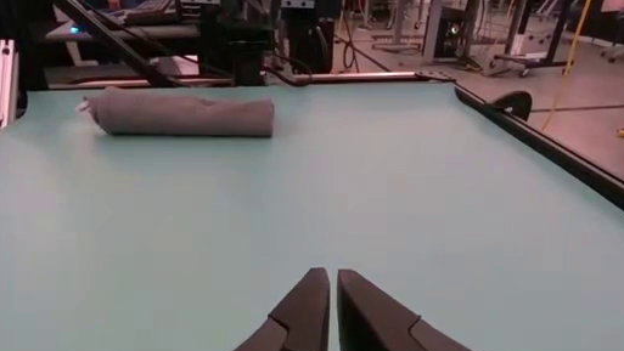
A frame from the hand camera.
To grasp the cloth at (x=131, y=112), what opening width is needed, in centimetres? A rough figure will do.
about 6 centimetres

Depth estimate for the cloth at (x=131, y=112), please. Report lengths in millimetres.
about 560 millimetres

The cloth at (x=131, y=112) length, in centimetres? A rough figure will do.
about 26 centimetres

